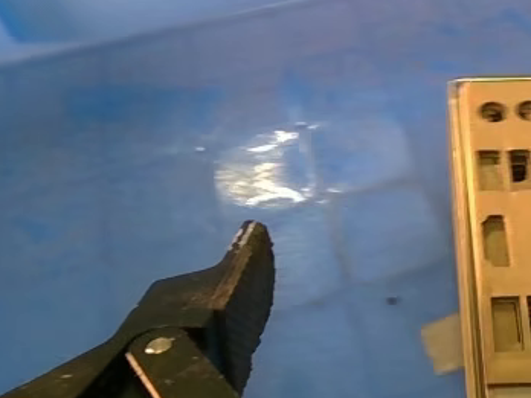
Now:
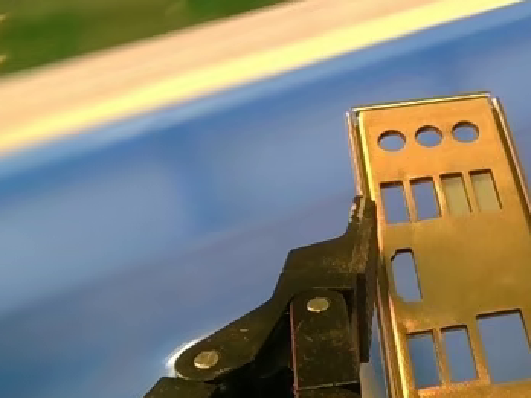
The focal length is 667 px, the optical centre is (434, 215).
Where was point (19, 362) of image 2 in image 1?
[164, 73]
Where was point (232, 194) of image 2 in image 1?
out of view
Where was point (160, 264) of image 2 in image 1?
out of view
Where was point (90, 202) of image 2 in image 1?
out of view
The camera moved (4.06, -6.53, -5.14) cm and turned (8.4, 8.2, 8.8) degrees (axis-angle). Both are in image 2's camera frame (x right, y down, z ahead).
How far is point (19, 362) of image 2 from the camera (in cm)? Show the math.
Match in image 1: (164, 73)
Lens distortion: too large to triangulate
Depth by eye ≈ 29.7 cm
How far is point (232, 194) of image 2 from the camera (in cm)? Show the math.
Match in image 1: out of view, so can't triangulate
Depth by eye ≈ 33.1 cm
